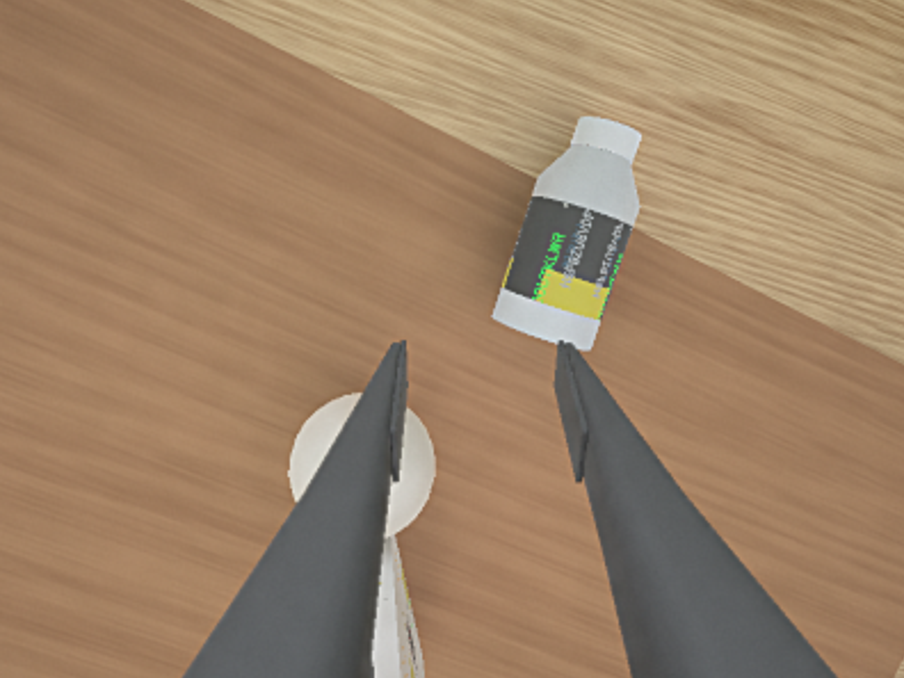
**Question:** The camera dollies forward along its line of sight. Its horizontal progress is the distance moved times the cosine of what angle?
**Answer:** 76 degrees

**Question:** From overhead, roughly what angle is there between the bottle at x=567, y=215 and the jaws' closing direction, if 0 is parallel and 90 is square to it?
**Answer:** 72 degrees

